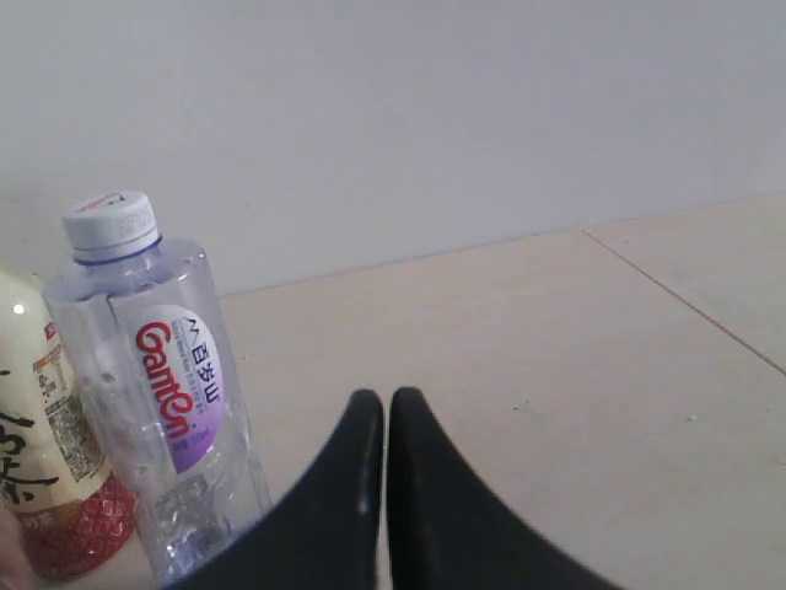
> Quick one: depth of the white cap?
Looks like 0.225 m.
> Ignore everything else; how wide is the white cap?
Close to 0.031 m.
